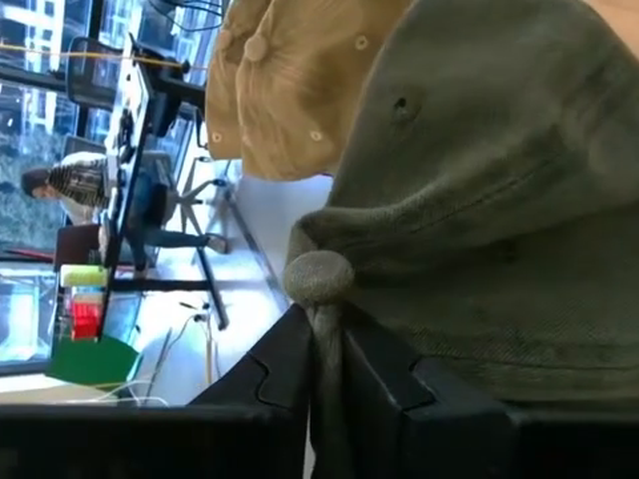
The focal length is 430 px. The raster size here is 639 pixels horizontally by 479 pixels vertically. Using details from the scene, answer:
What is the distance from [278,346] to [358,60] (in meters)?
0.240

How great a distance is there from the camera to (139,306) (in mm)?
3810

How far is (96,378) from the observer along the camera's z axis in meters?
3.858

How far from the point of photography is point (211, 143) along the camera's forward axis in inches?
14.08

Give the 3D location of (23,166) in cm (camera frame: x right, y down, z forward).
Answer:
(-219.7, -53.9, 300.3)

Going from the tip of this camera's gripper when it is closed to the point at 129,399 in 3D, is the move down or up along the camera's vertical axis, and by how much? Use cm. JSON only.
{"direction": "down", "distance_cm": 155.6}

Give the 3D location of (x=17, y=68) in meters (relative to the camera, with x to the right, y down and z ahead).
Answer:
(-2.009, -1.141, 2.694)

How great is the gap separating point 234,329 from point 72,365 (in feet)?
6.678

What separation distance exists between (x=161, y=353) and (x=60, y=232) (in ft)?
6.328

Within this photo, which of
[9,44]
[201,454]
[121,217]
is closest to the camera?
[201,454]

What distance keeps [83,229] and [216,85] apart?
2.395 m

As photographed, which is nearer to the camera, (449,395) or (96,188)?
(449,395)

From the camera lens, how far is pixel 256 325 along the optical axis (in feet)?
8.146

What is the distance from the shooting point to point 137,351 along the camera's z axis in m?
3.938

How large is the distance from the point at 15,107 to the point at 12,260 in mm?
1270

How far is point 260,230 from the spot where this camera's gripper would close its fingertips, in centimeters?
244.1

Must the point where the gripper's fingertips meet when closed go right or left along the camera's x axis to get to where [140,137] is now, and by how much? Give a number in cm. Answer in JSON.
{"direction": "left", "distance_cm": 73.7}

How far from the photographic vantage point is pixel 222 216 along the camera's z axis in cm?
298.8

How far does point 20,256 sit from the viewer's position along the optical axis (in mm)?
3314

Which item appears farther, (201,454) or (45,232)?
(45,232)

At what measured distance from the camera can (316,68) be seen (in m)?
0.273

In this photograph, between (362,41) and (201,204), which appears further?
(201,204)

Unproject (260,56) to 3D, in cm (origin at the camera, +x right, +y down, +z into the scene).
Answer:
(-4.0, -12.0, 28.1)

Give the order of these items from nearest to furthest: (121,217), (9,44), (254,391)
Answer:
1. (254,391)
2. (121,217)
3. (9,44)

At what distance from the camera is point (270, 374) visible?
2.59 inches

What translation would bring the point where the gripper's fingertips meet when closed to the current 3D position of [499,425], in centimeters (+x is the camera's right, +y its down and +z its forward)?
(1.5, -0.4, -7.1)

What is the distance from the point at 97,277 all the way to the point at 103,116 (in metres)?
1.494
